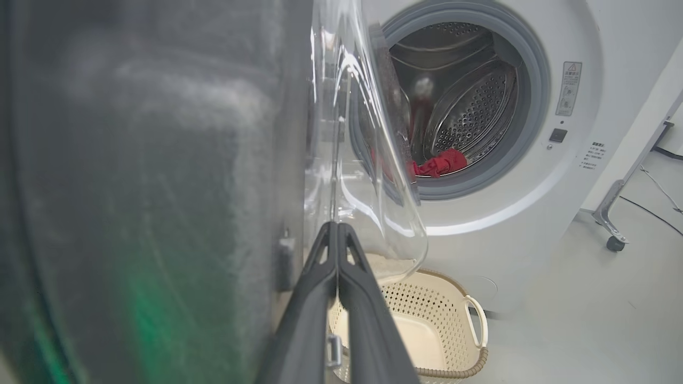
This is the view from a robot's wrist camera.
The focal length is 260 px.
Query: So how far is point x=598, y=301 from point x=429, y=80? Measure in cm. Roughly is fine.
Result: It's about 81 cm.
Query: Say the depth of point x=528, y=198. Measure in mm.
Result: Somewhere near 466 mm.
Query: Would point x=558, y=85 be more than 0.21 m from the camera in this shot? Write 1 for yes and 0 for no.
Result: 1
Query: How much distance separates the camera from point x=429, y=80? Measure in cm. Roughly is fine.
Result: Maybe 71 cm.
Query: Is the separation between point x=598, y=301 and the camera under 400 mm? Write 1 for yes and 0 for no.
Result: 0
